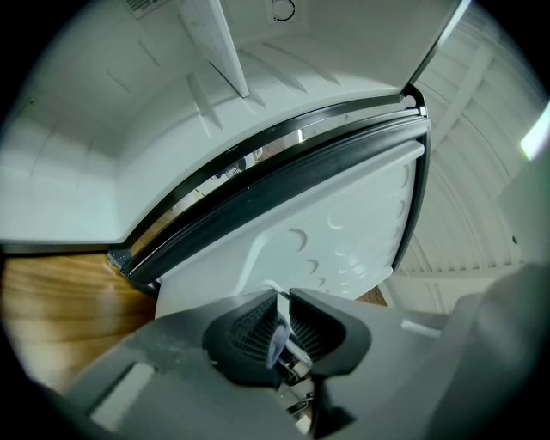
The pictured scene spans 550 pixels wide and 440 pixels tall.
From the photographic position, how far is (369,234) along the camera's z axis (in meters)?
0.179

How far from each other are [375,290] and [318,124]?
168.64 inches

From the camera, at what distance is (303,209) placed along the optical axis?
99 millimetres

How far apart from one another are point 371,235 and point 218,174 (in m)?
0.224

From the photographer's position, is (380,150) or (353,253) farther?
(353,253)

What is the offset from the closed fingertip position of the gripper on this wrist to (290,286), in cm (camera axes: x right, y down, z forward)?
(0.8, 4.8, 8.6)

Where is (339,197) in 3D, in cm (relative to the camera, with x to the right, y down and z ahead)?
(4.9, -2.2, 10.1)

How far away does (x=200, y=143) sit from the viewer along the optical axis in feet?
0.288

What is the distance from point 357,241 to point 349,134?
15.0 centimetres

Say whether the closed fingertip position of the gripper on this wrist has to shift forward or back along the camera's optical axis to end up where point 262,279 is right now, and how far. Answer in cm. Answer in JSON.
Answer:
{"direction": "forward", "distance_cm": 5.7}

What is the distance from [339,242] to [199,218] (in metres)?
0.164

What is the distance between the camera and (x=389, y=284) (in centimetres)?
267.6

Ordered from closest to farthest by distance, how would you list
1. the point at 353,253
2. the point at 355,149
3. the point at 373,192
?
the point at 355,149
the point at 373,192
the point at 353,253

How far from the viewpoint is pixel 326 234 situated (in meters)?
0.150

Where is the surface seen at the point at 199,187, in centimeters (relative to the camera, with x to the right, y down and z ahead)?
(-7.5, -3.4, 10.8)

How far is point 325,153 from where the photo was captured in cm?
8.7

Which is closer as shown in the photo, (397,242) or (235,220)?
(235,220)

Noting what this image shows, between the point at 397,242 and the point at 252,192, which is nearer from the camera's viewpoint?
the point at 252,192

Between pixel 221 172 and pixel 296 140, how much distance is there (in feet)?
0.233

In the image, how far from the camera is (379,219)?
0.549 feet

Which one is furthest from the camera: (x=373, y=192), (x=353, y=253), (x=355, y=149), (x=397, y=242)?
(x=397, y=242)

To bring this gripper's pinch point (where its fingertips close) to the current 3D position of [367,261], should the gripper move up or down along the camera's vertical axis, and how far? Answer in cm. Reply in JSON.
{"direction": "down", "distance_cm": 2.4}

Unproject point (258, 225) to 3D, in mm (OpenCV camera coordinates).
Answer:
(-18, 2, 103)

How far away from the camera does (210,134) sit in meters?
0.087

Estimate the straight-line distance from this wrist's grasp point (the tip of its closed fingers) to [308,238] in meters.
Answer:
0.056

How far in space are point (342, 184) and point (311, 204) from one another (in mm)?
32

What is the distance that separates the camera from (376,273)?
0.290 metres
